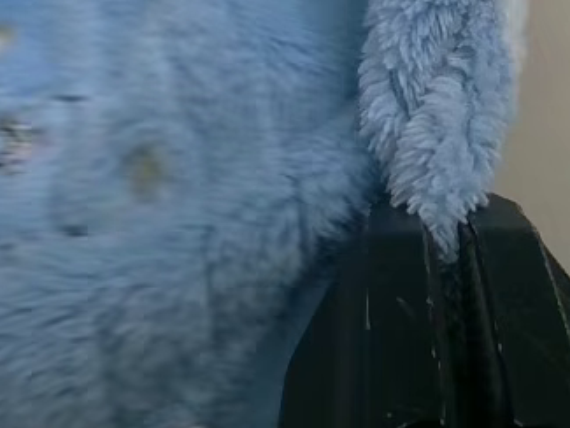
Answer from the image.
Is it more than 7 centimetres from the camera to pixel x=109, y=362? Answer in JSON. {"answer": true}
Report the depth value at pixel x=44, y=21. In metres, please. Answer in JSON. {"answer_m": 0.120}
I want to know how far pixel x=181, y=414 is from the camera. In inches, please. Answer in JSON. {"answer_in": 3.4}
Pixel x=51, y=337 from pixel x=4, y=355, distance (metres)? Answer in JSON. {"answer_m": 0.006}
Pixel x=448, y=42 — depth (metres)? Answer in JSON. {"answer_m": 0.086}
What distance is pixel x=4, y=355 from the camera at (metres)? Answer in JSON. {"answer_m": 0.088}
